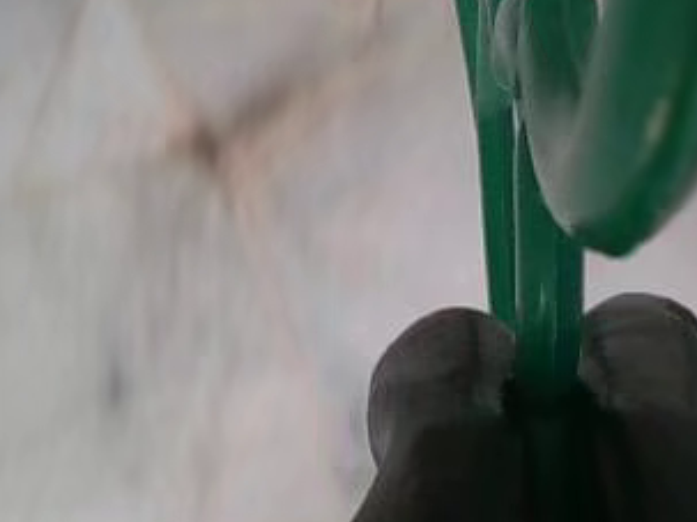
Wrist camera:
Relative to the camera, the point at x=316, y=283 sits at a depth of 68.6cm.
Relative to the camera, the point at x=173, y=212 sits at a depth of 71.1cm.
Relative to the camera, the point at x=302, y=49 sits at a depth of 64.1cm.
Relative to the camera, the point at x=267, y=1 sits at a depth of 64.0cm.
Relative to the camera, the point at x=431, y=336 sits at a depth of 9.6cm.
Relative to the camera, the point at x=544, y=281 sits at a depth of 8.8cm.
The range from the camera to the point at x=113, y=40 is 69.0cm.
